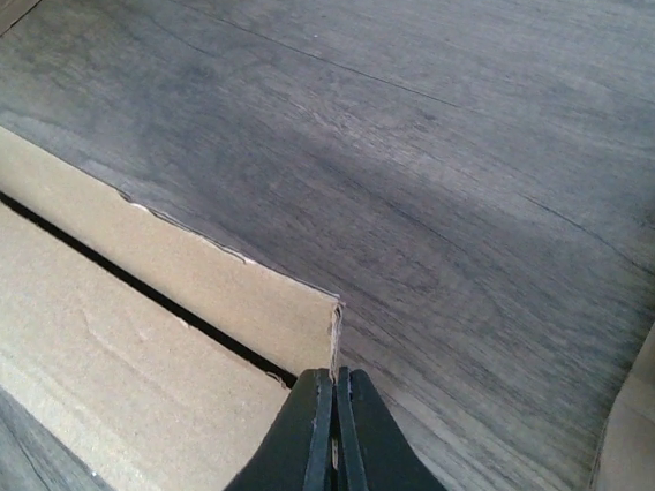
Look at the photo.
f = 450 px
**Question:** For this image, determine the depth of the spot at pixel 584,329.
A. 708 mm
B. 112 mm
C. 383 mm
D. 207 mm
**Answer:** D

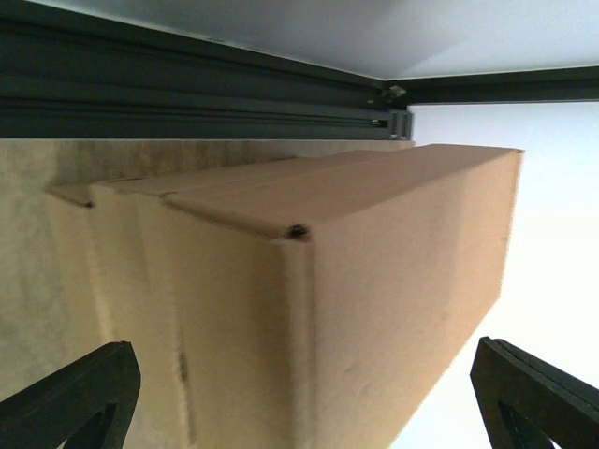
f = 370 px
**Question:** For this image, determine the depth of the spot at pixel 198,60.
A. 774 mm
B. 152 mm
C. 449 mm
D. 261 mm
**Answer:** D

